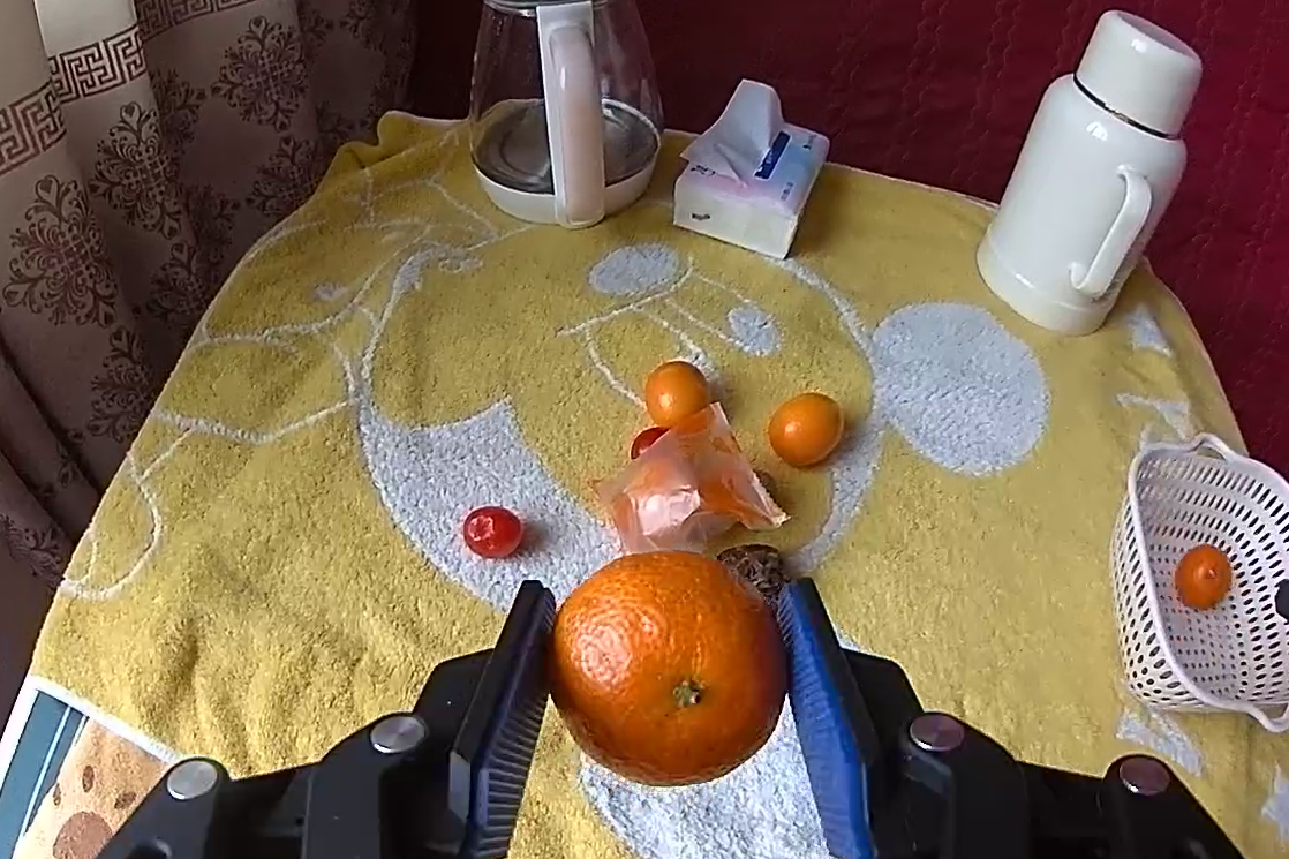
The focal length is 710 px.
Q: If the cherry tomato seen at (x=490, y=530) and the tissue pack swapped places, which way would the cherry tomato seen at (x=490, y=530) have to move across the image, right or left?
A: right
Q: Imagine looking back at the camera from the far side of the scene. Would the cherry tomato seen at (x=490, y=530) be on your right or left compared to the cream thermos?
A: right
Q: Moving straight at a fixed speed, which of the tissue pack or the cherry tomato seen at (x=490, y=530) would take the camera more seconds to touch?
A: the tissue pack
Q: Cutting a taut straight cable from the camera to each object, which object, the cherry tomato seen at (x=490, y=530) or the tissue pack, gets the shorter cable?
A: the cherry tomato
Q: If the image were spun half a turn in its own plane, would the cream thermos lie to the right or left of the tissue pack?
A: left
